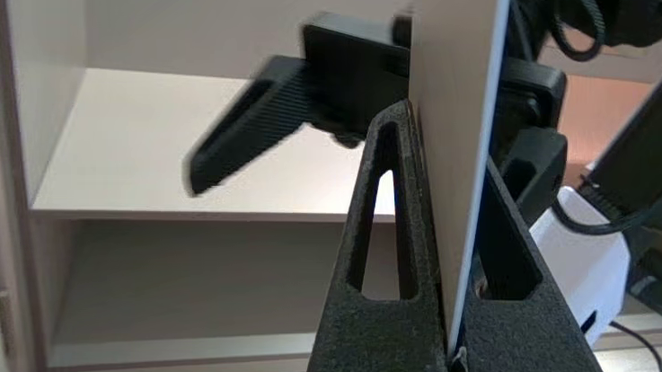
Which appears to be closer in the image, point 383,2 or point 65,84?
point 65,84

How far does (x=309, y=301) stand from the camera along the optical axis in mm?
1342

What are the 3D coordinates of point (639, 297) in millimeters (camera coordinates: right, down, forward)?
(702, 255, 1303)

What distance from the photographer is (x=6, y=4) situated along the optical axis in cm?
68.7

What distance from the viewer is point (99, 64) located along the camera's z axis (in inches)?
49.20

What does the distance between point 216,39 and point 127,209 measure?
1.665 feet

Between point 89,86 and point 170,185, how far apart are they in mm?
333

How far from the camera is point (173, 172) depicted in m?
1.010

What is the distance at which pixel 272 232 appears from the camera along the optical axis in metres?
1.488

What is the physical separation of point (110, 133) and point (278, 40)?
429 millimetres

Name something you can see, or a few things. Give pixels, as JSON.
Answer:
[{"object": "sign", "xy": [463, 41]}]

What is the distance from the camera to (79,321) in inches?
43.93

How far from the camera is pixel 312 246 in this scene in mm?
1505

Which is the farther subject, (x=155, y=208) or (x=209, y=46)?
(x=209, y=46)

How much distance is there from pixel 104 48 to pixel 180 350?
0.640 m

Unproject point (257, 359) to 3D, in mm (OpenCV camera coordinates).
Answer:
(-144, 342, 1187)

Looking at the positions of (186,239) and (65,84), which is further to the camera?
(186,239)

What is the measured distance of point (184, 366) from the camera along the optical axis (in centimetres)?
113.2
